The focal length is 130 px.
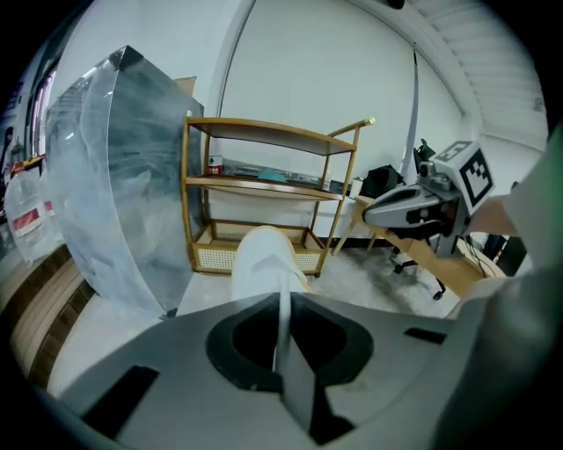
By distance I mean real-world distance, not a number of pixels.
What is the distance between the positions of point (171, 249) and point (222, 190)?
0.293 m

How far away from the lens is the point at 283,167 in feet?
2.849

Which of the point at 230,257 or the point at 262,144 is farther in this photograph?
the point at 262,144

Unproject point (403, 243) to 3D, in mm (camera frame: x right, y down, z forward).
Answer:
(548, 79, 480)

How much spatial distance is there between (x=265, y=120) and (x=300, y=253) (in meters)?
0.832

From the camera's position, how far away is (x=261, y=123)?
0.377 m

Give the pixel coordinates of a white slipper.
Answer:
[264, 256]

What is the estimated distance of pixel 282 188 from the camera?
477 mm

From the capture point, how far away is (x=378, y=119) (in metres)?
0.813

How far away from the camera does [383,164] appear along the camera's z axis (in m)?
1.011

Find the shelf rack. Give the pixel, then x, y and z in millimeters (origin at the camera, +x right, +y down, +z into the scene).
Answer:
(264,133), at (-74, -366, 457)

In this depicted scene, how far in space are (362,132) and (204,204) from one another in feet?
4.212

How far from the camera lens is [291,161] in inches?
33.84

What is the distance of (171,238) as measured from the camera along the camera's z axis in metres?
0.403

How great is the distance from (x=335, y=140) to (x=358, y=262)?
2.817ft

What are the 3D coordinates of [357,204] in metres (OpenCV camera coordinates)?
(0.451, -0.130, 0.737)

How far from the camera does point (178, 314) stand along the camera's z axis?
384 millimetres

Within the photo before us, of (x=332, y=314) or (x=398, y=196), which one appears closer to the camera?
(x=332, y=314)

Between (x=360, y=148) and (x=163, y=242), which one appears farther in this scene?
(x=360, y=148)
